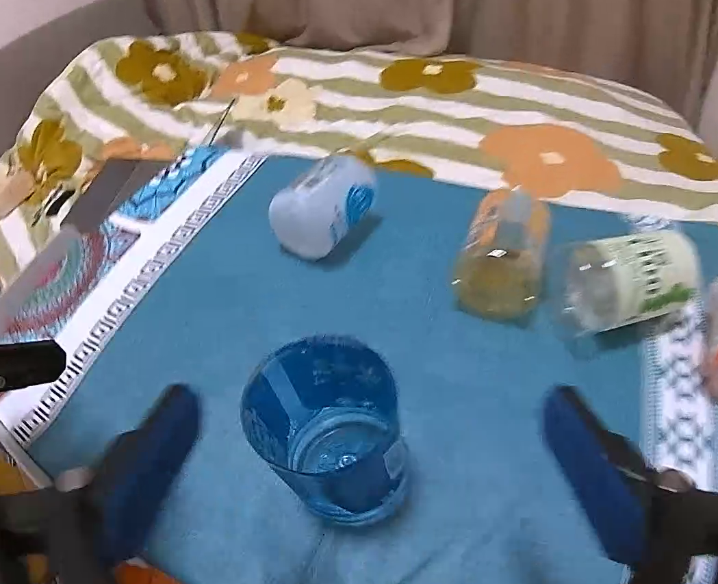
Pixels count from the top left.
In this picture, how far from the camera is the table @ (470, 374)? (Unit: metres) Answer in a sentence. The range from the camera to the table @ (470, 374) is 0.258 m.
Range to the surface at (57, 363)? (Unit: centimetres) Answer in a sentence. In camera coordinates, the surface at (57, 363) has a depth of 13.9 cm.
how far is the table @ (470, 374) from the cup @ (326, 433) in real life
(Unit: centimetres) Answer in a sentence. The distance separating the cup @ (326, 433) and the table @ (470, 374) is roughly 10.6 cm.
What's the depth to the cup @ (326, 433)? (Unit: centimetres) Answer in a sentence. In this image, the depth of the cup @ (326, 433) is roughly 20.0 cm.
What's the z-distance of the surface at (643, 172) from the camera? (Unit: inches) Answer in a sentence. The distance between the lens and the surface at (643, 172) is 26.9 in.
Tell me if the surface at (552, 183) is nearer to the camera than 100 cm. Yep
